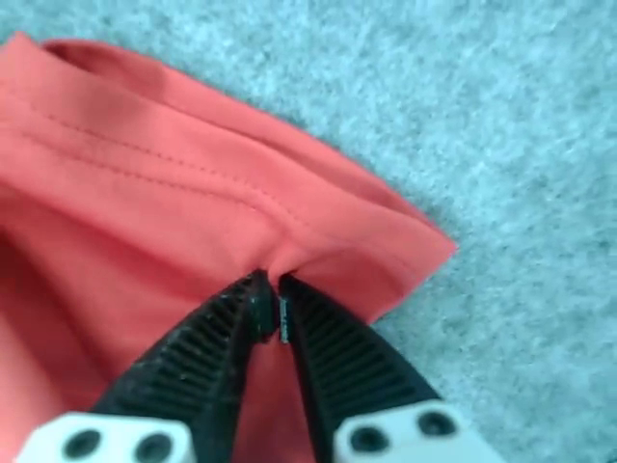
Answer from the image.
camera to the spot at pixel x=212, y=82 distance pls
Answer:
About 10.0 centimetres.
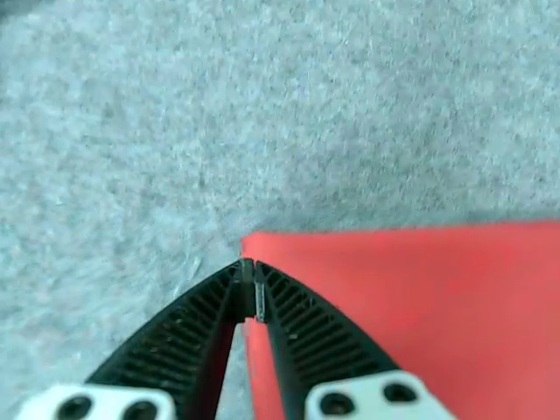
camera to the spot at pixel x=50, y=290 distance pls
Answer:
About 17.3 centimetres.
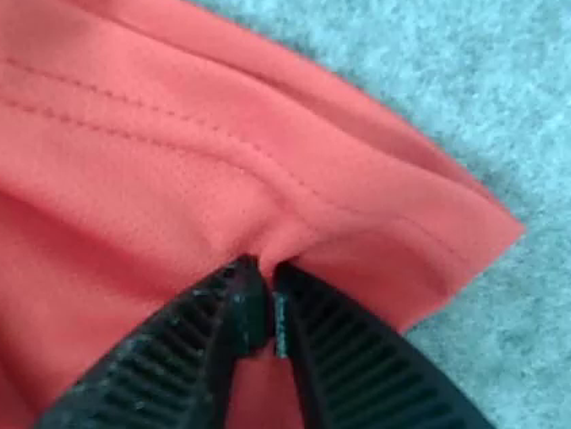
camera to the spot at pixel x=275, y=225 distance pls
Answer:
About 11.4 centimetres.
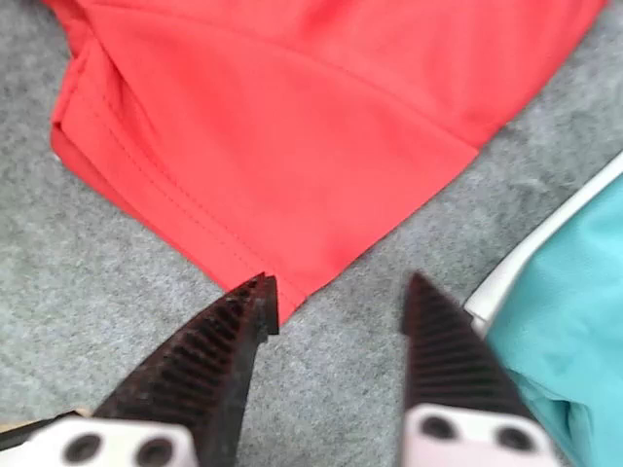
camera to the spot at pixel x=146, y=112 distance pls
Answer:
About 15.4 centimetres.
